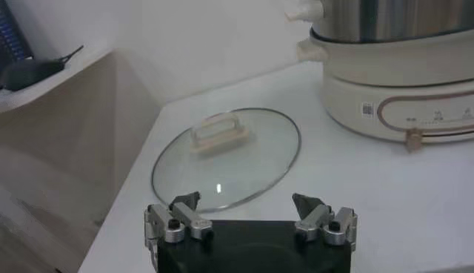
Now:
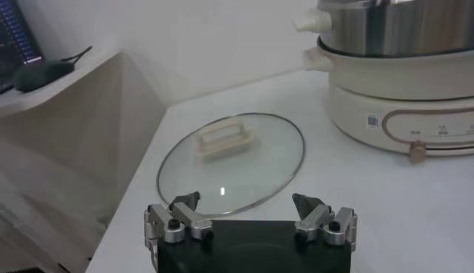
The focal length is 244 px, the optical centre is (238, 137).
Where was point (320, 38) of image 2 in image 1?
[312, 29]
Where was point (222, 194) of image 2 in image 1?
[219, 191]
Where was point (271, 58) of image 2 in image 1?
[265, 54]
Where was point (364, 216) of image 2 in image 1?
[362, 206]
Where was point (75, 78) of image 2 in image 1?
[65, 77]
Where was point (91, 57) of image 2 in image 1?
[82, 56]
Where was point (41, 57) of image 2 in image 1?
[32, 57]
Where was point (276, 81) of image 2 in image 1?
[271, 77]
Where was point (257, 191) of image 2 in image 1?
[253, 185]
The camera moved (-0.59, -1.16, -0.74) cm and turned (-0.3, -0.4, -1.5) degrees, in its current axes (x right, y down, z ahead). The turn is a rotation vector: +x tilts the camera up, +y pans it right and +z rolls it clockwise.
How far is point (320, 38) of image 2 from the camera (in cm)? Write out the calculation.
In image 1: (312, 29)
Lens distortion: small
Without the rotation = (312, 29) rotated by (0.3, 0.4, 1.5) degrees = (317, 29)
Disparity in y = 29 - 38 = -9 px, too small to triangulate
Depth ~ 38.8 cm
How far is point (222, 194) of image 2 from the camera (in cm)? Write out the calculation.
In image 1: (219, 191)
Lens distortion: small
Without the rotation = (219, 191) rotated by (0.3, 0.4, 1.5) degrees = (219, 189)
Disparity in y = 189 - 194 = -5 px, too small to triangulate
Depth ~ 37.5 cm
